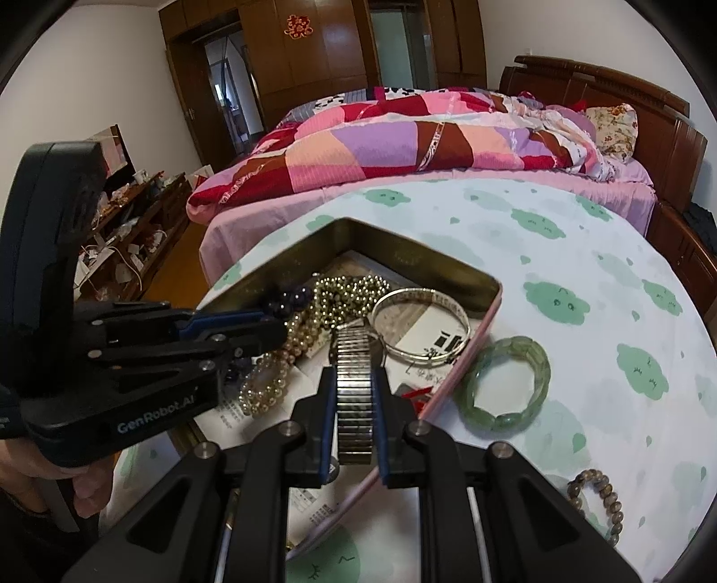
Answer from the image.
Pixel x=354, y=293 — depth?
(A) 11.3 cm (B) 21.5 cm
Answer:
(B)
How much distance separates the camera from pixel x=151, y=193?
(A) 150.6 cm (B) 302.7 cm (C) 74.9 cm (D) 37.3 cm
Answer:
(A)
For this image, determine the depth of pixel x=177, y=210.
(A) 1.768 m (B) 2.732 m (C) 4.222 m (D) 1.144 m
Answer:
(A)
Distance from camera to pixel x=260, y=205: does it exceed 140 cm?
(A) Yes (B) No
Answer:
(B)
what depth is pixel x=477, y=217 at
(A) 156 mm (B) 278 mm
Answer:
(B)
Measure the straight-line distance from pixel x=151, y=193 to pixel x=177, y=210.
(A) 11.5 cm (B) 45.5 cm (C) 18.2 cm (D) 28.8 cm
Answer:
(D)
